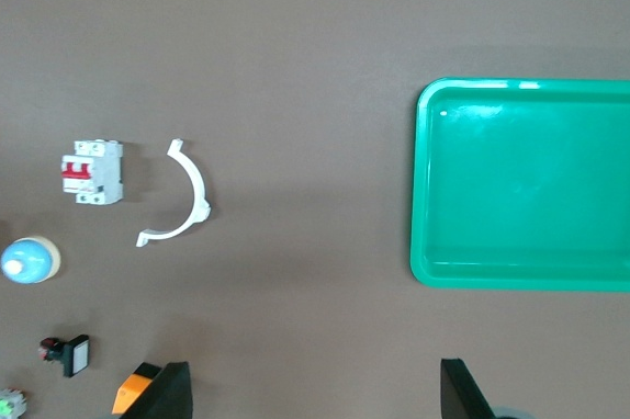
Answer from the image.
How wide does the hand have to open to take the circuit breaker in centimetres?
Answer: Approximately 6.8 centimeters
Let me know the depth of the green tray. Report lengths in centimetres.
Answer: Approximately 53.2 centimeters
